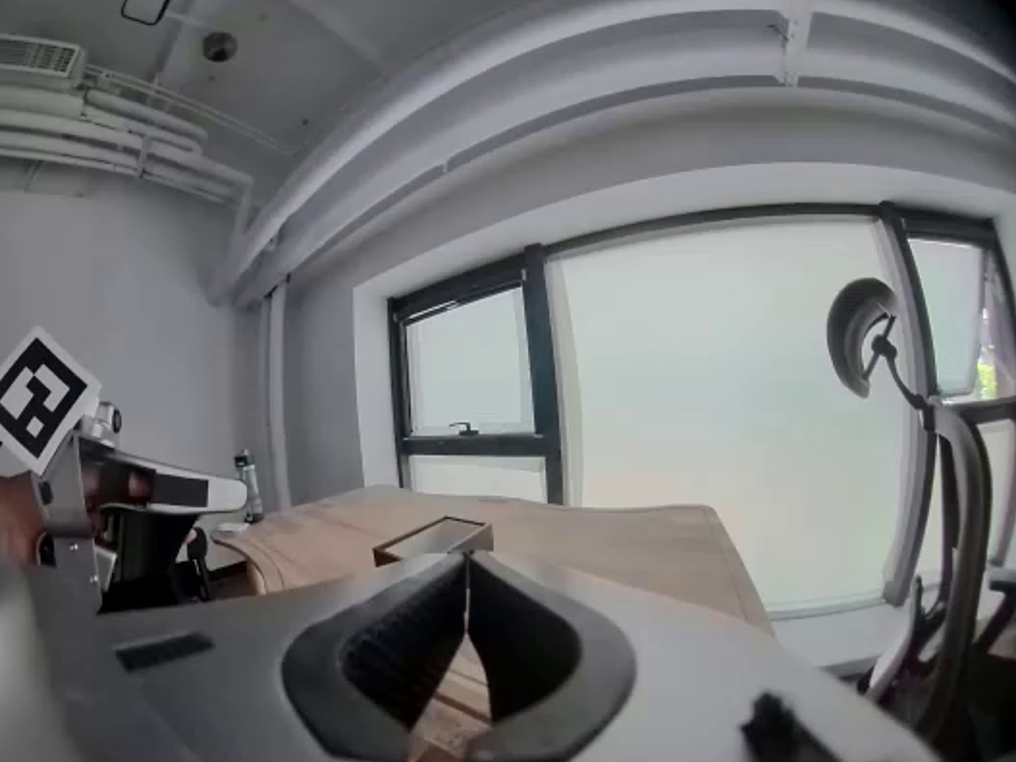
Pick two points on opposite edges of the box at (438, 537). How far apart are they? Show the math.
Physical size: about 22.6 cm
Opposite edges: (376, 546), (493, 530)
Apparent size = sqrt((493 - 376)^2 + (546 - 530)^2) = 118 px
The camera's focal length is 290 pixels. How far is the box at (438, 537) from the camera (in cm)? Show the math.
Distance from the camera = focal length * physical size / apparent size = 290 * 22.6 / 118 = 55.5 cm
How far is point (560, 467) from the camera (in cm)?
119.7
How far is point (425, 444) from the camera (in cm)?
164.9
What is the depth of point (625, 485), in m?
1.142
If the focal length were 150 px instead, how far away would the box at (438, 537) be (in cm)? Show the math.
Distance from the camera = focal length * physical size / apparent size = 150 * 22.6 / 118 = 28.7 cm
